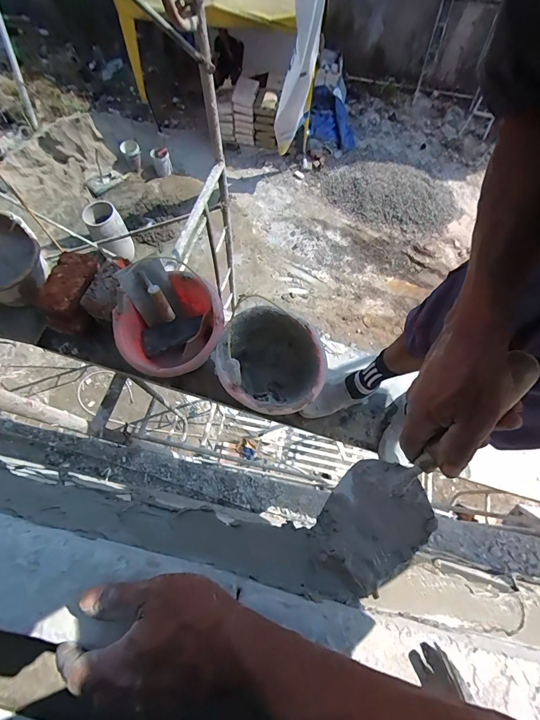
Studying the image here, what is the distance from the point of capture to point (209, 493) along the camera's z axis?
139.6 cm

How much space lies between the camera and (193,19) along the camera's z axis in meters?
1.016

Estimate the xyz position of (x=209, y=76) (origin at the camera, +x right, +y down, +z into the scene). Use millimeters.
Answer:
(-207, -975, 1160)

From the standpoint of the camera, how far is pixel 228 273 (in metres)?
2.168

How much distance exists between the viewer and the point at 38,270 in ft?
3.214

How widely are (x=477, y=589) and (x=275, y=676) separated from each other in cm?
27.9

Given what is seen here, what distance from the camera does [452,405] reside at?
0.884 feet

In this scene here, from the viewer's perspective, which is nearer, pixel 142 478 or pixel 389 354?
pixel 389 354

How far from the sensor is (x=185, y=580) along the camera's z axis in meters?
0.266

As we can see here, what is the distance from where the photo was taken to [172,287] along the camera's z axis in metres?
0.955

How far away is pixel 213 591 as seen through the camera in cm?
25.6

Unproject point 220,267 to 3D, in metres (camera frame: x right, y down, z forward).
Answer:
(-0.301, -0.557, 2.040)

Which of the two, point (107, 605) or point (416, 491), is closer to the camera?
point (107, 605)

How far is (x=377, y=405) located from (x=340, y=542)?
77.4 centimetres

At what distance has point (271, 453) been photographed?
2702 millimetres

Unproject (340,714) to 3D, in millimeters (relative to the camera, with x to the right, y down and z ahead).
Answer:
(33, 167, 158)

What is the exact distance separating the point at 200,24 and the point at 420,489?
1419 millimetres

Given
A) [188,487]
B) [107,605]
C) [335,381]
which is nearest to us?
[107,605]

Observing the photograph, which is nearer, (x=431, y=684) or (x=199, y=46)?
(x=431, y=684)

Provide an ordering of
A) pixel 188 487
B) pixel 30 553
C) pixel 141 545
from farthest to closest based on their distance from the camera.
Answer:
pixel 188 487 > pixel 141 545 > pixel 30 553

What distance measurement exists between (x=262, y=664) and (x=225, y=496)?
1.269 meters

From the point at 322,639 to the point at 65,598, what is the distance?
8.86 inches

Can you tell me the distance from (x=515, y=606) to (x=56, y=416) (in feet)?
3.133
